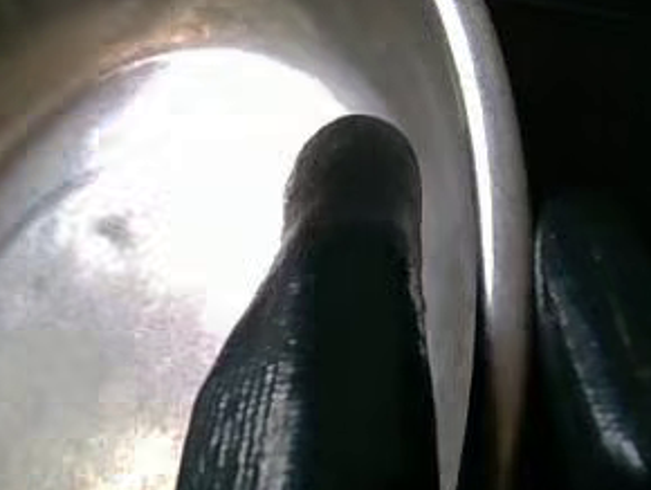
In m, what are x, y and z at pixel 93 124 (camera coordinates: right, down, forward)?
(-0.050, -0.026, 0.191)

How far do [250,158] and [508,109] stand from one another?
0.253 feet

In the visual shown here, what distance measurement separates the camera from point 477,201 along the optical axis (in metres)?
0.083

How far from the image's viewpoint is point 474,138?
85mm

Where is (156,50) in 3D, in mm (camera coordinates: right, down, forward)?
(-35, -41, 184)

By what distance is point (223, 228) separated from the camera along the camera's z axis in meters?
0.154

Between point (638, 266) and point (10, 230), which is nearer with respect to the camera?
point (638, 266)

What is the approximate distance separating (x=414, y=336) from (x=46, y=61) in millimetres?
150

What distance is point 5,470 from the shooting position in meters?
0.163

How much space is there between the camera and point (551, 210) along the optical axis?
0.270 ft

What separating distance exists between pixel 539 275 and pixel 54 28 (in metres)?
0.143

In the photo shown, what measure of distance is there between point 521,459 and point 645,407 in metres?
0.011

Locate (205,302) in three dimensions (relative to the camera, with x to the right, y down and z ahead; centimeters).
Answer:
(-1.9, 0.9, 14.9)

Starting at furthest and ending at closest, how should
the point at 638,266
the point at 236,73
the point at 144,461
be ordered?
the point at 236,73, the point at 144,461, the point at 638,266

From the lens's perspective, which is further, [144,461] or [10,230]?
[10,230]

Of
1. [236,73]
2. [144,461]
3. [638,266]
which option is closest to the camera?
[638,266]

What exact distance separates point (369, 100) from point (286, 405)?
3.17 inches

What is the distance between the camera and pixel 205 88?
17.3 centimetres

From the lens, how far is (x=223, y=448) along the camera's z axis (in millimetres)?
63

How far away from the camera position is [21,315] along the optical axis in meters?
0.180

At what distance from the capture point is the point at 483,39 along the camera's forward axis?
0.299 ft

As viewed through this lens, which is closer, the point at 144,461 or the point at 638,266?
the point at 638,266

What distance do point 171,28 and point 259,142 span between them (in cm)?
3.9
